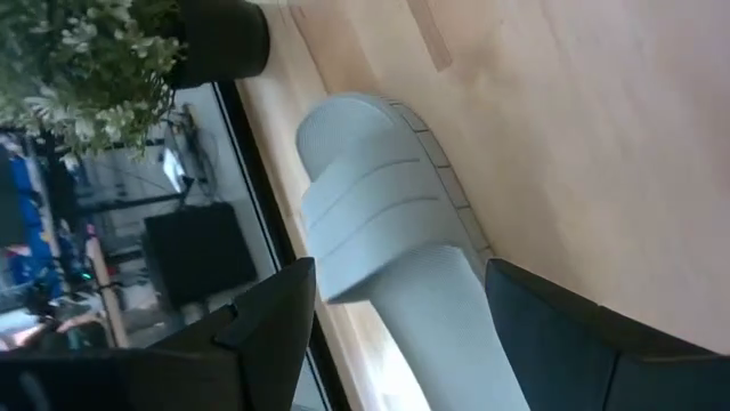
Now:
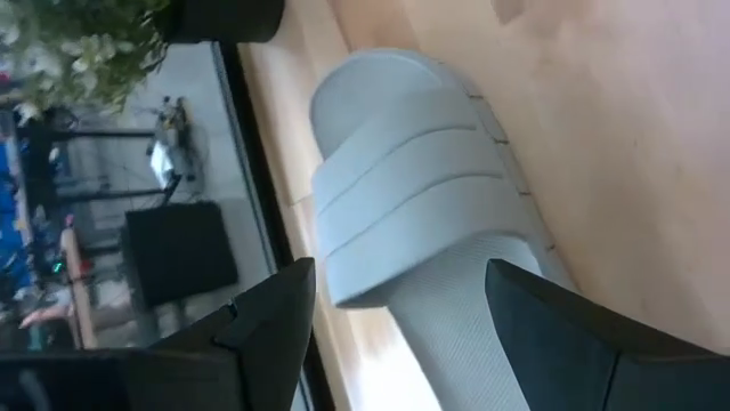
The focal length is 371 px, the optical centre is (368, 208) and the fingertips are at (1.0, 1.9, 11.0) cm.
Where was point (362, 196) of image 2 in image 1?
[339, 216]
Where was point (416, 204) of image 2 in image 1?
[378, 223]
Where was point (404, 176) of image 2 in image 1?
[368, 201]
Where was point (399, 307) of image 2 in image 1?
[379, 301]
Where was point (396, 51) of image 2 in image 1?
[358, 97]
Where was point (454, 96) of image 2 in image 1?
[403, 135]
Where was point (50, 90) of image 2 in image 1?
[87, 145]
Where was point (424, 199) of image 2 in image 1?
[383, 218]
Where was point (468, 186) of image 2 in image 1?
[414, 208]
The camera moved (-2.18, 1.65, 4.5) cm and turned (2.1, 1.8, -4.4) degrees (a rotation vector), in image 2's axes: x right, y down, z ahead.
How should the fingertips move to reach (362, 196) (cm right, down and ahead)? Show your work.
Match in image 1: (339, 216)
Lens distortion: small
Without the rotation = (339, 216) rotated by (-2.1, -1.8, 4.4) degrees = (326, 227)
Shift in x = 326 − 362 = -36 px
Pixels from centre = 326 − 368 = -42 px
Depth = (focal length × move right − pixels from centre × move ahead) ÷ shift = (371 × (-2.18) − (-42) × 4.5) ÷ (-36) = (-808.78 − (-189)) ÷ (-36) = -619.78 ÷ (-36) = 17.2 cm
Right of the camera = (x − centre x) × depth ÷ focal length = (362 − 368) × 17.2 ÷ 371 = -0.3 cm
Down from the camera = (y − centre y) × depth ÷ focal length = (196 − 208) × 17.2 ÷ 371 = -0.6 cm
Offset = (right, down, depth) − fingertips = (-0.3, -0.6, 17.2) − (1.0, 1.9, 11.0) = (-1.3, -2.5, 6.2) cm
Between the fingers? no
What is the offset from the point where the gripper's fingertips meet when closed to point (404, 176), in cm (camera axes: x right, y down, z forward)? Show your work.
Match in image 1: (368, 201)
Lens distortion: small
Without the rotation = (368, 201) rotated by (-2.1, -1.8, 4.4) degrees = (356, 214)
Shift in x = 356 − 404 = -48 px
Pixels from centre = 356 − 368 = -12 px
Depth = (focal length × move right − pixels from centre × move ahead) ÷ shift = (371 × (-2.18) − (-12) × 4.5) ÷ (-48) = (-808.78 − (-54)) ÷ (-48) = -754.78 ÷ (-48) = 15.7 cm
Right of the camera = (x − centre x) × depth ÷ focal length = (404 − 368) × 15.7 ÷ 371 = 1.5 cm
Down from the camera = (y − centre y) × depth ÷ focal length = (176 − 208) × 15.7 ÷ 371 = -1.4 cm
Offset = (right, down, depth) − fingertips = (1.5, -1.4, 15.7) − (1.0, 1.9, 11.0) = (0.5, -3.3, 4.7) cm
Between the fingers? no
